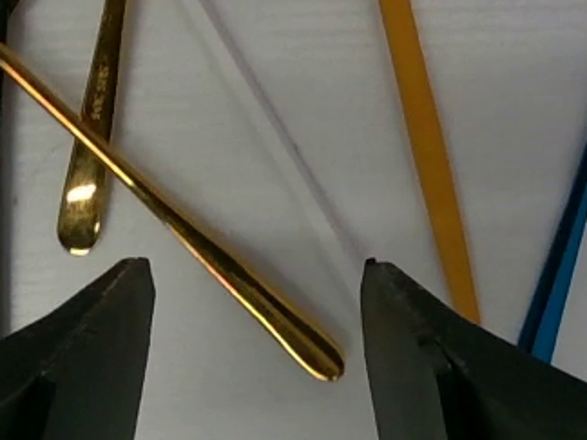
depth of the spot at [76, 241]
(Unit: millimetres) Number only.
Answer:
188
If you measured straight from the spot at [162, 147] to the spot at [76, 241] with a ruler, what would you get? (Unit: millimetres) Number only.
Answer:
34
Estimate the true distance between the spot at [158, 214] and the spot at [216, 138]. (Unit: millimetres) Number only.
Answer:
25
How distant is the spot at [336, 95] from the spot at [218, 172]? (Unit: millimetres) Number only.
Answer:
37
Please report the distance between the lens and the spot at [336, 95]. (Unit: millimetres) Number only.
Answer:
183
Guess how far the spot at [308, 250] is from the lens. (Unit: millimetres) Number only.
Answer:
196
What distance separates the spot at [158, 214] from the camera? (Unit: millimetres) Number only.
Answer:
187
